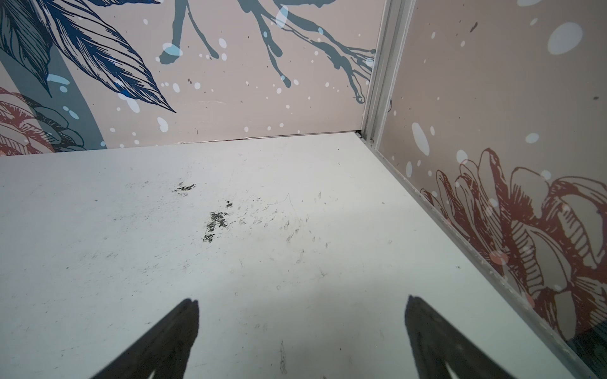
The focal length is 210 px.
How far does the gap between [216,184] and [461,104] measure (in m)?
0.37

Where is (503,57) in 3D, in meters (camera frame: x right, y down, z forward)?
(0.229, -0.138, 0.243)

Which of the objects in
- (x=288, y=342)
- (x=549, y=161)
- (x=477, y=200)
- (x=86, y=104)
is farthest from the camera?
(x=86, y=104)

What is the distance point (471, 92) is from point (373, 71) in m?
0.22

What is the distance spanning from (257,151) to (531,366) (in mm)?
409

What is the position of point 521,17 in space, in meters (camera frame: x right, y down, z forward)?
(0.228, -0.164, 0.222)

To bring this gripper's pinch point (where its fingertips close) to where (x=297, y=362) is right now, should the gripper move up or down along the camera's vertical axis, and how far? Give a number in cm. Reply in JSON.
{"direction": "down", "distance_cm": 7.8}

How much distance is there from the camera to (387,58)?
422 millimetres

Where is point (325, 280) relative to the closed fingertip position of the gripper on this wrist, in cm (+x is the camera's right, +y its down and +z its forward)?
(2.4, 4.0, 12.3)

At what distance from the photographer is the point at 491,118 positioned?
0.26 metres

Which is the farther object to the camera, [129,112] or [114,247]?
[129,112]

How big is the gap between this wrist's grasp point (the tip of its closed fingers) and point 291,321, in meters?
0.11

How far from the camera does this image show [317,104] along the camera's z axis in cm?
47.8

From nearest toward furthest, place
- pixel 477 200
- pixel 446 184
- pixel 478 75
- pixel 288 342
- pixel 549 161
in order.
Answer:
pixel 288 342
pixel 549 161
pixel 478 75
pixel 477 200
pixel 446 184

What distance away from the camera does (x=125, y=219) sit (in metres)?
0.27

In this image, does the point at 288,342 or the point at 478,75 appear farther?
the point at 478,75

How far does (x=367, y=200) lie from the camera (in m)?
0.31

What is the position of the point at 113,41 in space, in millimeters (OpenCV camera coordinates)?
(-313, -225, 353)

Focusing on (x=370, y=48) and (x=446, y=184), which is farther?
(x=370, y=48)

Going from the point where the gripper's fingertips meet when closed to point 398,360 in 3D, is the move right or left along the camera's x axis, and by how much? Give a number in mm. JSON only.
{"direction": "right", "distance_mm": 77}

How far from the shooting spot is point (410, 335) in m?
0.09

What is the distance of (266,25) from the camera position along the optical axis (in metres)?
0.38

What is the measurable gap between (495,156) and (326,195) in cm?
21.6

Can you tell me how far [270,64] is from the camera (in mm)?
418

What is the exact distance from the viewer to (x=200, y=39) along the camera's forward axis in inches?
14.79

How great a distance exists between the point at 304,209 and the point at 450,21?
0.32 m

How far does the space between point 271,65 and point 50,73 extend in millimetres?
368
